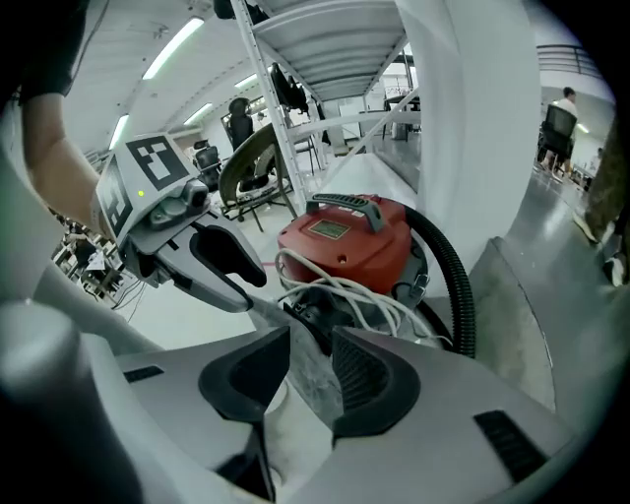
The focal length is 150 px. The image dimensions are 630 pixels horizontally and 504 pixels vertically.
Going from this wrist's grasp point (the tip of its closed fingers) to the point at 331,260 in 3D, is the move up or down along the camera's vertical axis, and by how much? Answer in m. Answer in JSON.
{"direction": "up", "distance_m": 0.044}

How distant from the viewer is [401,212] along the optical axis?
0.858ft

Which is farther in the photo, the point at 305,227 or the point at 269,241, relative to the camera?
the point at 269,241

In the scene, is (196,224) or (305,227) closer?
(196,224)

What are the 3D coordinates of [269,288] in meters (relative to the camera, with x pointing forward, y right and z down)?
(0.748, -0.227, 0.188)

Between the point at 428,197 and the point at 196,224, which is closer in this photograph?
the point at 196,224

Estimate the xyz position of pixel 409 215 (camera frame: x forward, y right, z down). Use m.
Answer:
(0.301, 0.223, -0.087)

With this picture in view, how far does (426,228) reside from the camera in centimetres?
26.0

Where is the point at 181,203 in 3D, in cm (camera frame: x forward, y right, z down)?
(12.3, -13.8, -5.2)

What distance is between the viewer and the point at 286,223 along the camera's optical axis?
3.967ft

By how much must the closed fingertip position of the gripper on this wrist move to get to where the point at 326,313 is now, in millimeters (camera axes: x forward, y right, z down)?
(72, 24, 23)

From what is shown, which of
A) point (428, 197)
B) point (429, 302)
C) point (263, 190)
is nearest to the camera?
point (428, 197)

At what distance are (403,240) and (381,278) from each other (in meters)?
0.081

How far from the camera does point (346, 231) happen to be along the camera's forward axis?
0.223 meters

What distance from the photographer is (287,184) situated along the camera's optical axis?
2.420ft

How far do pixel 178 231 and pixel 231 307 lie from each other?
0.307 ft

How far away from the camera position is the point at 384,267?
18.7 cm

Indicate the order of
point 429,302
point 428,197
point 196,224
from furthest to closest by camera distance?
point 429,302 → point 428,197 → point 196,224

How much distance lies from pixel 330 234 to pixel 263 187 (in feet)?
2.018

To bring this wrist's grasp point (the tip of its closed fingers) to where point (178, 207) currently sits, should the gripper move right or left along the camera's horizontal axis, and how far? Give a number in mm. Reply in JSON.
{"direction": "left", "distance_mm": 130}

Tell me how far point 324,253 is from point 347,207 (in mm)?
78

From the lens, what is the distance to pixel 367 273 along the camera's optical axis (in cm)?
18.3

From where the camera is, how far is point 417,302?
227mm

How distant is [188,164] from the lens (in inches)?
5.13

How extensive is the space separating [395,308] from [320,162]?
8.634 feet

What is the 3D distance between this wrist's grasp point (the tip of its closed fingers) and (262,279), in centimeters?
8.5

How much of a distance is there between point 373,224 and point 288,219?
113.5cm
